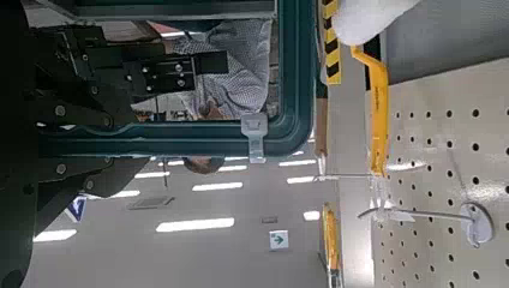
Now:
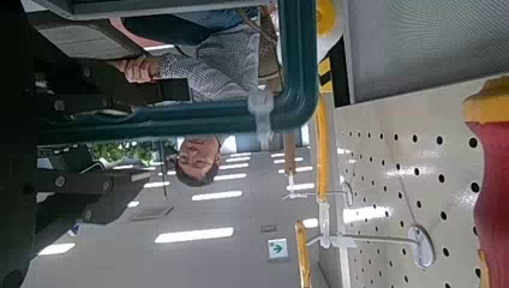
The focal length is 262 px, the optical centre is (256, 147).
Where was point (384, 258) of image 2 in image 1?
[423, 239]
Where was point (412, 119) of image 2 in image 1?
[473, 93]
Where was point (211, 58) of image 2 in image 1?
[223, 44]
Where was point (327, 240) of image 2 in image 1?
[383, 214]
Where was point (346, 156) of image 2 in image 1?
hidden
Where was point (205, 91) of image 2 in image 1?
[219, 77]
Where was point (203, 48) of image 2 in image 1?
[214, 35]
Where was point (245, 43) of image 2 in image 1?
[257, 30]
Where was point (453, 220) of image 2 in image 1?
out of view
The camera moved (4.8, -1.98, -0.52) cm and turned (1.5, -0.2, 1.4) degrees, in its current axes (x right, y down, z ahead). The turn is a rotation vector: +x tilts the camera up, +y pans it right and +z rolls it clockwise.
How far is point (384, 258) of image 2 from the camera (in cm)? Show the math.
Same point in image 1: (423, 239)
Lens distortion: small
With the camera's turn undone = (423, 239) rotated by (-1.5, 0.2, -1.4) degrees = (428, 243)
Parallax in x = 428 − 384 = 44 px
Pixels from centre = 428 − 256 = 172 px
Depth = (focal length × move right − pixels from centre × move ahead) ÷ parallax = (262 × 4.8 − 172 × (-0.52)) ÷ 44 = (1257.6 − (-89.44)) ÷ 44 = 1347.04 ÷ 44 = 30.6 cm
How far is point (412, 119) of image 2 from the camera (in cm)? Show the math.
Same point in image 1: (473, 93)
Lens distortion: small
With the camera's turn undone = (473, 93) rotated by (-1.5, 0.2, -1.4) degrees = (472, 95)
Parallax in x = 472 − 412 = 60 px
Pixels from centre = 472 − 256 = 216 px
Depth = (focal length × move right − pixels from centre × move ahead) ÷ parallax = (262 × 4.8 − 216 × (-0.52)) ÷ 60 = (1257.6 − (-112.32)) ÷ 60 = 1369.92 ÷ 60 = 22.8 cm
